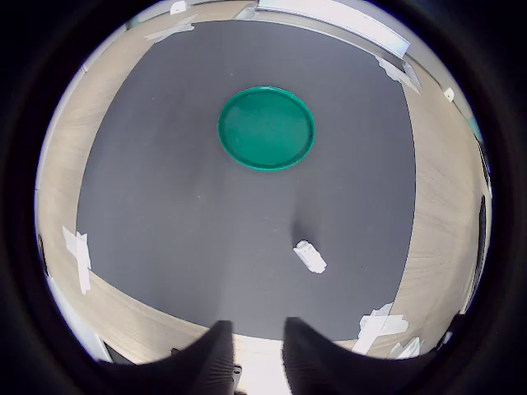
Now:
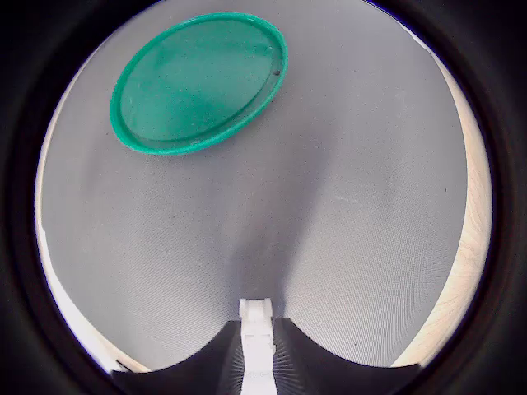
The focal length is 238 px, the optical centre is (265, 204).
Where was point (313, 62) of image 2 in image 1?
[322, 128]
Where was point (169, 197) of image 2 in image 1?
[268, 191]
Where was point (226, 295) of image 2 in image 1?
[296, 235]
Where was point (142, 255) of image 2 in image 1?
[251, 222]
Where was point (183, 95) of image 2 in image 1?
[268, 144]
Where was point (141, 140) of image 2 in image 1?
[250, 164]
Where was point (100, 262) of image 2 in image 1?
[210, 235]
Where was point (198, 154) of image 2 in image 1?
[280, 172]
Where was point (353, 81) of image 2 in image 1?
[340, 136]
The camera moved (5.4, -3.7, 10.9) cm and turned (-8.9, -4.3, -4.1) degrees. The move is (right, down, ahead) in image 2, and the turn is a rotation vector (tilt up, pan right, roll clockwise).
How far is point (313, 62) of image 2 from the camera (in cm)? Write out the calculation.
Match in image 1: (322, 128)
Lens distortion: too large to triangulate
Depth ≈ 7.8 cm
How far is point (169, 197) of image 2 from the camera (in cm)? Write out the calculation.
Match in image 1: (268, 191)
Lens distortion: too large to triangulate
Depth ≈ 8.0 cm
